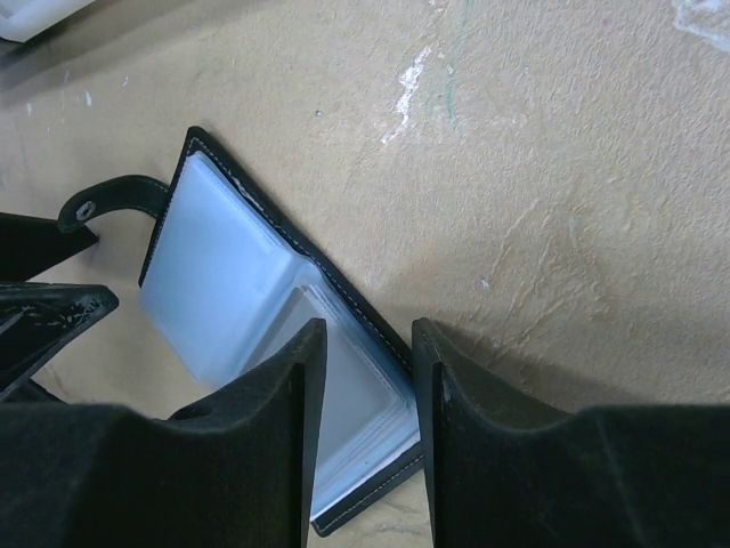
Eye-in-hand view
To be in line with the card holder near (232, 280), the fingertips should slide 5.7 centimeters left.
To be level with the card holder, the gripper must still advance 3.5 centimeters.
